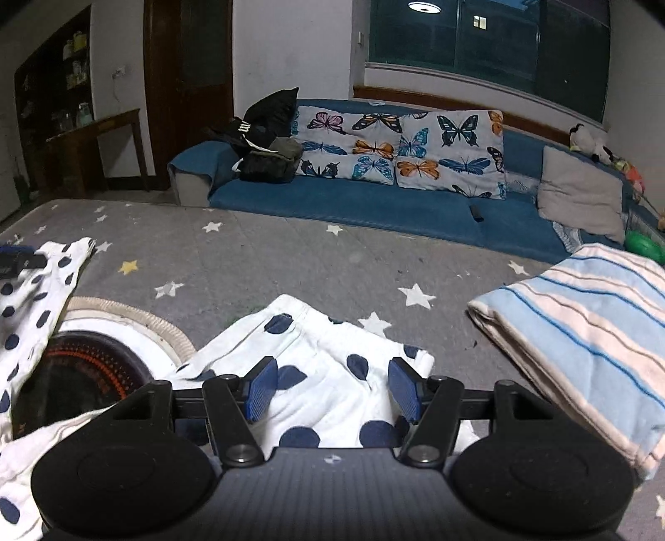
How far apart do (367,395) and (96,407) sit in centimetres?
17.4

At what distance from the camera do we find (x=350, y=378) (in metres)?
0.157

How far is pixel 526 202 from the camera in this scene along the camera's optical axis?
54.68 inches

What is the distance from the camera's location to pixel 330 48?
1407 millimetres

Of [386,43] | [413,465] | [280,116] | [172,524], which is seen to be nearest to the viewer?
[172,524]

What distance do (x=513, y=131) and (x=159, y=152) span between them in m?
2.544

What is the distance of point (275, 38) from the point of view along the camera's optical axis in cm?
140.7

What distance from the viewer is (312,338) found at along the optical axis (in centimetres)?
18.6

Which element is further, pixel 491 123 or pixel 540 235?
pixel 491 123

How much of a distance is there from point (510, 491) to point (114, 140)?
3.164 metres

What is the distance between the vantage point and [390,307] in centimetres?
23.1

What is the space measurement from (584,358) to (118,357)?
324 mm

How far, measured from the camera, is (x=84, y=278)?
9.81 inches

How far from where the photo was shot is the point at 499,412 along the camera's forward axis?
68 mm

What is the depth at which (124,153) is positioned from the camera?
83.89 inches

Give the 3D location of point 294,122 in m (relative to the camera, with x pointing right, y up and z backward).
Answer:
(-0.205, 0.914, -1.529)

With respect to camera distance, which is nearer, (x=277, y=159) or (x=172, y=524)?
(x=172, y=524)

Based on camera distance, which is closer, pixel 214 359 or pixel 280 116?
pixel 214 359

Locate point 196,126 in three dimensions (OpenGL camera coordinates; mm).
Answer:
(-1031, 1231, -1968)

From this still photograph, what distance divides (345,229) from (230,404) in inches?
10.75

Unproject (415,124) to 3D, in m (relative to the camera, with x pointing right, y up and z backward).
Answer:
(0.420, 0.831, -1.374)

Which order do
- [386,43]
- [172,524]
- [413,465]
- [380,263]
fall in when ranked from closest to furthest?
[172,524]
[413,465]
[380,263]
[386,43]

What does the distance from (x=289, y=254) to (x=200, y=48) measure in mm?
2366
